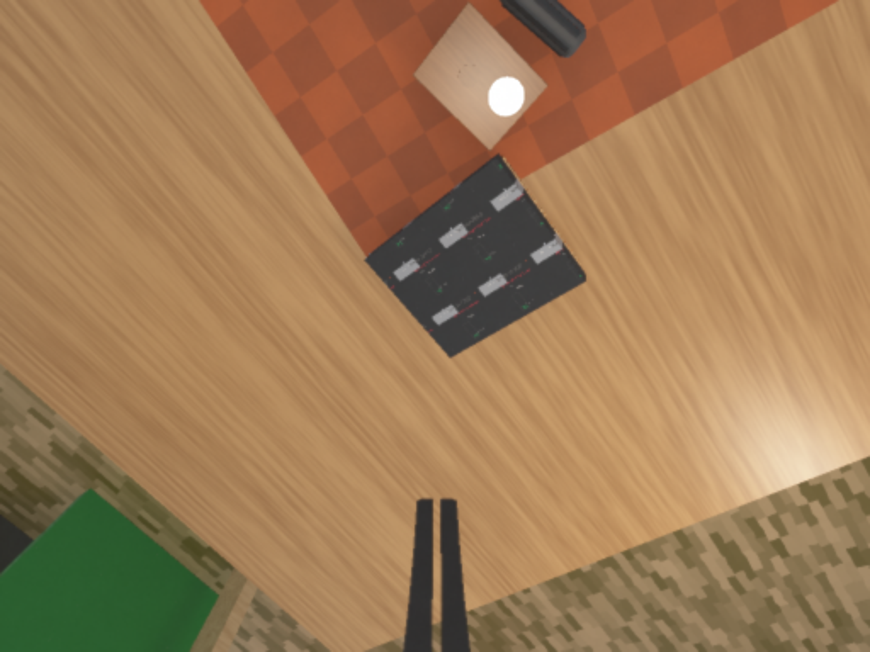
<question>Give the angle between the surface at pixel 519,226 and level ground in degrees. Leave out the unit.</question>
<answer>10</answer>
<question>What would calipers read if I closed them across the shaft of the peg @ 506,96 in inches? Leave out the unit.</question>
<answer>0.8</answer>
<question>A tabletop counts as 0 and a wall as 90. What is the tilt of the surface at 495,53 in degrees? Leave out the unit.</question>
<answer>0</answer>
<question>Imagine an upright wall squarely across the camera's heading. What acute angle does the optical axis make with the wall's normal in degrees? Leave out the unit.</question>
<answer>64</answer>
